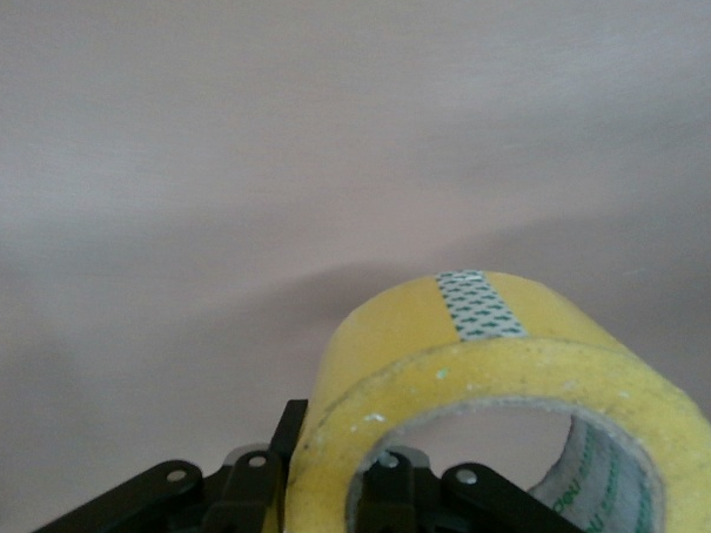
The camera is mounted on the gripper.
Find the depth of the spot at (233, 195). 22.2 cm
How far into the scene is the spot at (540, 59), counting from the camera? 20.9 cm
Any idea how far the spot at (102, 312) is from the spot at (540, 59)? 24.7 cm
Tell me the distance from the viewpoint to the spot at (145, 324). 23.5 cm
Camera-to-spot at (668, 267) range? 22.5 cm
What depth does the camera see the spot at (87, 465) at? 25.2 cm
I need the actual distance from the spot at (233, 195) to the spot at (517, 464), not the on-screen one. 21.1 cm
